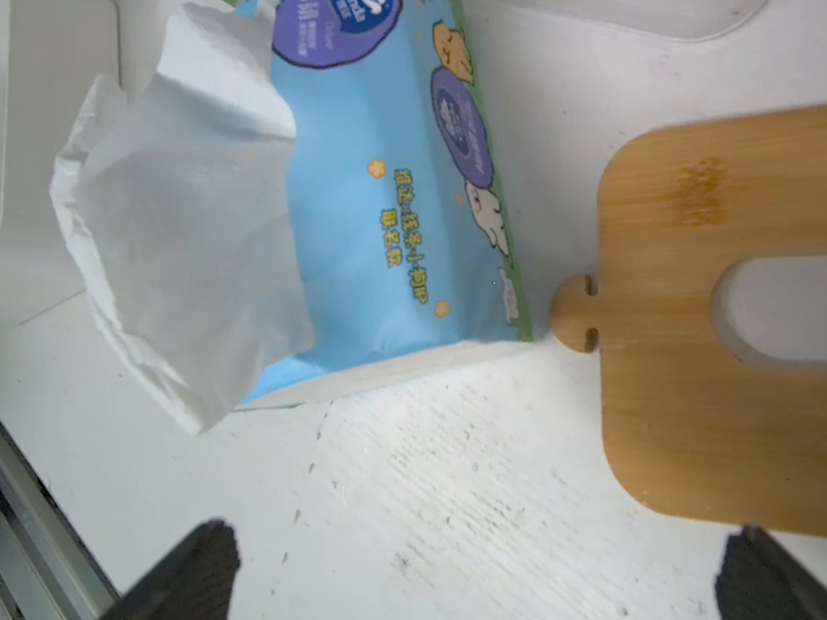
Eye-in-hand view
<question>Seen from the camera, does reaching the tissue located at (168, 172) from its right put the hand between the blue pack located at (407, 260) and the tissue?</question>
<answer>Yes.</answer>
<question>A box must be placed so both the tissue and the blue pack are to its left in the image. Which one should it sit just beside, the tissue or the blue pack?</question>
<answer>The blue pack.</answer>
